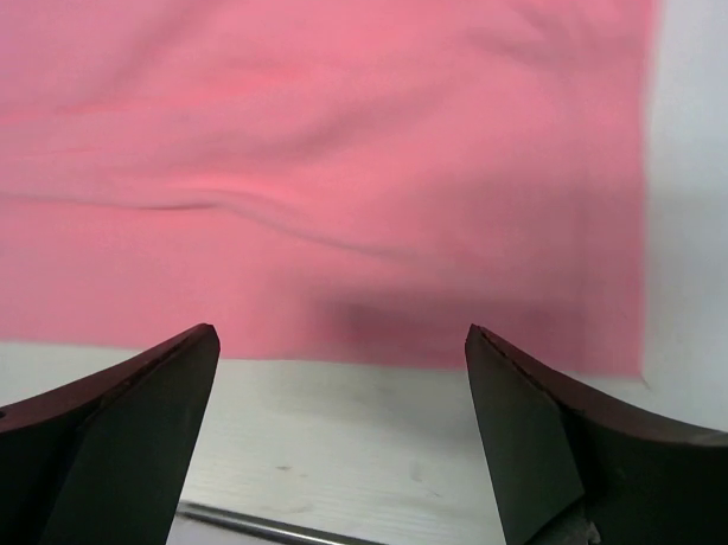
[request] distance the spot at pixel 152,525 and the spot at pixel 601,417
In cm, please. A rough figure will do. Answer in a sentence.
[reply] The spot at pixel 152,525 and the spot at pixel 601,417 are 10 centimeters apart.
[request] camera to the spot at pixel 4,470 longer than camera to the spot at pixel 152,525?
[reply] no
[request] Estimate, in the real 3D scene, the distance from the spot at pixel 51,90 to the spot at pixel 447,31. In cm, please. A rough figure will do. Answer in a sentence.
[reply] Between the spot at pixel 51,90 and the spot at pixel 447,31, the distance is 20 centimeters.
[request] i need the depth for the spot at pixel 601,417
In cm, please. A rough figure will do. Tell me briefly.
[reply] The spot at pixel 601,417 sits 8 centimeters from the camera.
[request] How far would I have to move to get from the spot at pixel 4,470 to the spot at pixel 305,277 in a straight line? In cm, please. A rough figure will do. Answer in a sentence.
[reply] The estimated distance from the spot at pixel 305,277 to the spot at pixel 4,470 is 18 centimeters.
[request] Depth check: is the spot at pixel 447,31 in front of the spot at pixel 193,83 from the camera's point of view?
[reply] yes
